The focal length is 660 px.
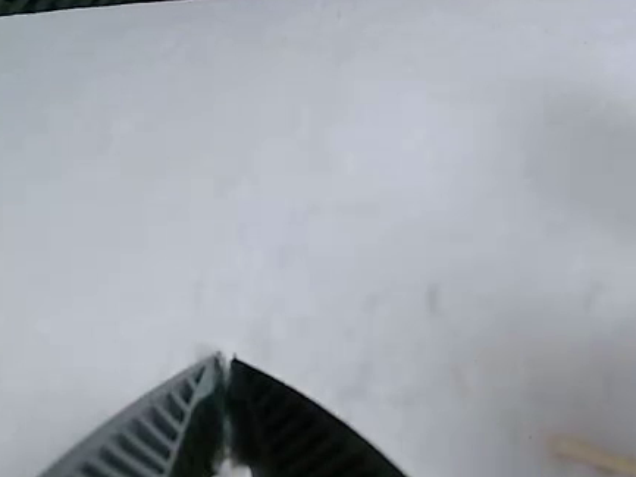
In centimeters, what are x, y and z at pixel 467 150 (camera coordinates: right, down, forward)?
(6.8, -4.0, 31.3)

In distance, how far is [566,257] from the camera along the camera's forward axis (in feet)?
0.859

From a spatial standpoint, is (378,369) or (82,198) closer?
(378,369)

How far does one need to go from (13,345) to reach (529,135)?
0.246m

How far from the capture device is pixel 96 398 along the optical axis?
246 millimetres

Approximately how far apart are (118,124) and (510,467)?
0.900ft

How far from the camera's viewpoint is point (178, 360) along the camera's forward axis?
0.831 feet

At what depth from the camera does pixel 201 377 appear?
12.4cm

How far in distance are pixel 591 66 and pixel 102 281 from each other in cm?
25.8

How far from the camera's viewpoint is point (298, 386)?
0.238 m

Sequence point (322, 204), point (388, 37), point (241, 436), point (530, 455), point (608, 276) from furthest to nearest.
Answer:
point (388, 37), point (322, 204), point (608, 276), point (530, 455), point (241, 436)

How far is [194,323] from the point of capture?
0.265 m

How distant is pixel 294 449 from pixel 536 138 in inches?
9.58

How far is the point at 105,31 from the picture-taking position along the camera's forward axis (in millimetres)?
455

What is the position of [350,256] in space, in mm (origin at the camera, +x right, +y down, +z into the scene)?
(13, 7, 278)

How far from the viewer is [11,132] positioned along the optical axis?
15.13 inches

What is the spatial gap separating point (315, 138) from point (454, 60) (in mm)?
91

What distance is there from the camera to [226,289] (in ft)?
0.901

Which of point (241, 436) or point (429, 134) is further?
point (429, 134)

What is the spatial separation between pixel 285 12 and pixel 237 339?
256 millimetres

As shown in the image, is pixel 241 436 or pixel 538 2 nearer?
pixel 241 436

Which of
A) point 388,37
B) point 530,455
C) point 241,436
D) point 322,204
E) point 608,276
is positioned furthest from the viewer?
point 388,37

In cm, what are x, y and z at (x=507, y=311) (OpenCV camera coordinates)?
(6.9, 2.7, 24.9)
